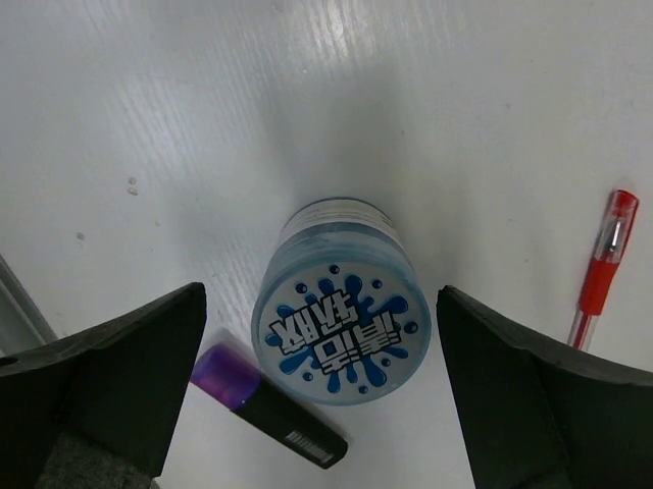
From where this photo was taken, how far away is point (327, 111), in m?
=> 0.179 m.
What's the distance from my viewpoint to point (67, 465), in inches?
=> 2.9 in.
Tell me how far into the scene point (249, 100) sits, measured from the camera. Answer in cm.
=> 17.7 cm.
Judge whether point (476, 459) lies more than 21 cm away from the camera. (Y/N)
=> N.
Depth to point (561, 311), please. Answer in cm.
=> 21.5 cm.
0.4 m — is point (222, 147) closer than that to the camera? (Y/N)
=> Y.
